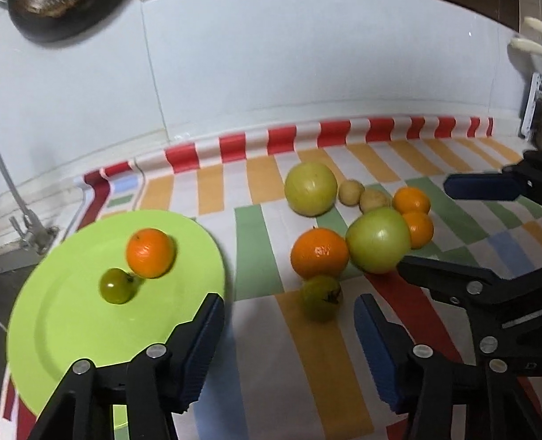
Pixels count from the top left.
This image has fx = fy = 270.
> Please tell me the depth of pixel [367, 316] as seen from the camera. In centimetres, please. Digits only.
9.6
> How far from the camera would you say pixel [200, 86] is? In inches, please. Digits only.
12.4
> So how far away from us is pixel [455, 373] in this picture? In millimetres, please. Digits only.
60
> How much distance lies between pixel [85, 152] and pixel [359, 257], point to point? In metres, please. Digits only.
0.391
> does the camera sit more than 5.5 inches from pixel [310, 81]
yes
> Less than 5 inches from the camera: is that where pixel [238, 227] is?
no
